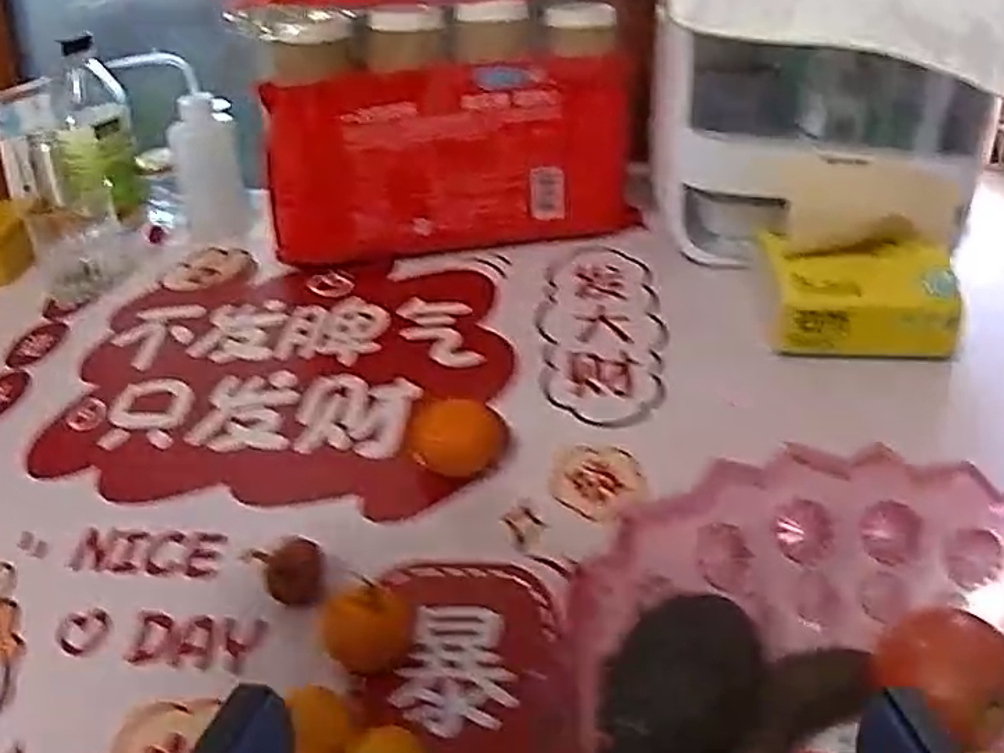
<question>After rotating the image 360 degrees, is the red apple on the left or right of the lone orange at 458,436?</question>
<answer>right</answer>
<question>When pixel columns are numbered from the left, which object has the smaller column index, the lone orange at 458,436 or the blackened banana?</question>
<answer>the lone orange</answer>
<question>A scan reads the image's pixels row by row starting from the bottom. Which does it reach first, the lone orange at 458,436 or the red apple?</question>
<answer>the red apple</answer>
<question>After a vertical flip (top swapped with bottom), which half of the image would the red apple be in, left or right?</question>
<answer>right</answer>
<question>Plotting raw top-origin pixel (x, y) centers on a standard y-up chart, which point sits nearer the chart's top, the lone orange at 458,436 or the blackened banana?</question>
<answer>the blackened banana</answer>
